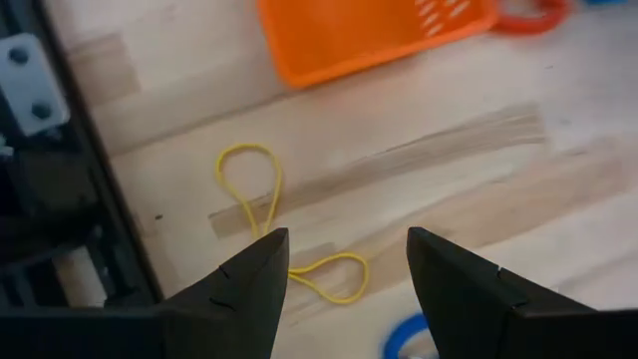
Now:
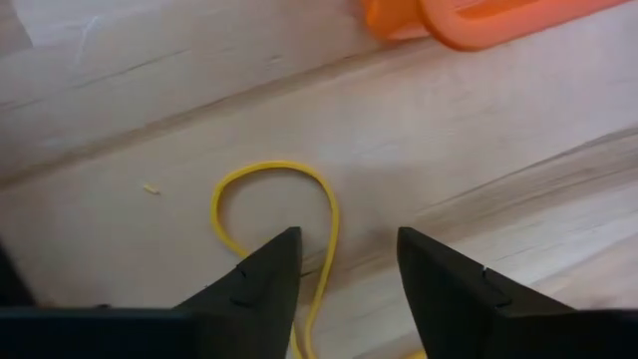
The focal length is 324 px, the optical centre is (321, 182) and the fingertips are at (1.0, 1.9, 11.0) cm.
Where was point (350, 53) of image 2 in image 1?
[278, 92]
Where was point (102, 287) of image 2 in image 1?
[162, 205]
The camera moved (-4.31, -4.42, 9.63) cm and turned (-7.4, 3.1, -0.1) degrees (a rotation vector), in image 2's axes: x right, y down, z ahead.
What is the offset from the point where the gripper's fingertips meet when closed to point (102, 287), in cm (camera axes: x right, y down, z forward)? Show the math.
Match in image 1: (162, 205)
Lens distortion: small
With the camera's turn undone = (162, 205) rotated by (7.4, -3.1, 0.1) degrees = (140, 163)
Shift in y = 163 - 287 = -124 px
Pixels from centre = 163 - 182 = -19 px
Depth = (focal length * move down - pixels from centre * move ahead) / shift = (324 * (-4.42) - (-19) * 9.63) / (-124) = (-1432.08 - (-182.97)) / (-124) = -1249.11 / (-124) = 10.1 cm
Right of the camera = (x - centre x) * depth / focal length = (102 - 321) * 10.1 / 324 = -6.8 cm
Down from the camera = (y - centre y) * depth / focal length = (287 - 182) * 10.1 / 324 = 3.3 cm
Offset = (right, down, depth) - fingertips = (-6.8, 3.3, 10.1) - (1.0, 1.9, 11.0) = (-7.8, 1.4, -0.9) cm
Between the fingers? no
